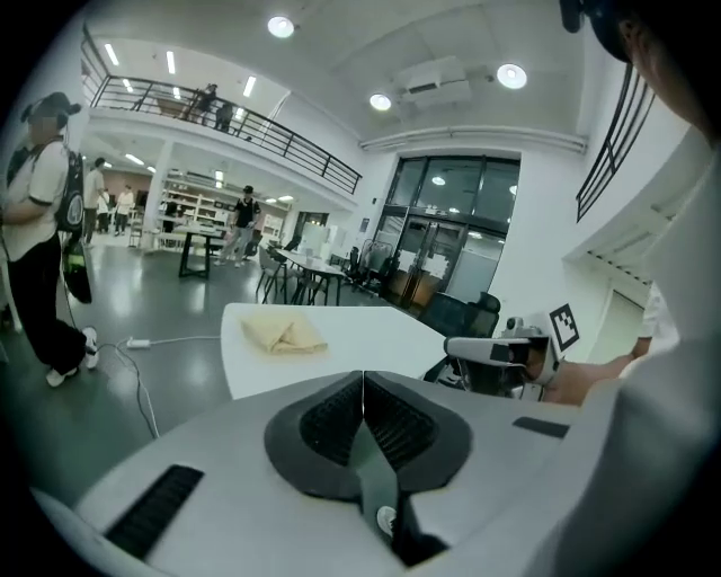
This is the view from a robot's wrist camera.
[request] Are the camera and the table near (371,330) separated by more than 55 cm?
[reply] yep
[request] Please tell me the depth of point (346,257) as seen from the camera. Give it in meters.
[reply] Close to 5.640 m.
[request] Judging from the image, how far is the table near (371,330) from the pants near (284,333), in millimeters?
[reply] Close to 465 mm.
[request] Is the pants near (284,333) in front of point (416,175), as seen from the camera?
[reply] yep
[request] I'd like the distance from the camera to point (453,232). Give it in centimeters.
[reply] 378.4 cm, roughly.
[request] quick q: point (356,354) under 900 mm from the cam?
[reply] yep
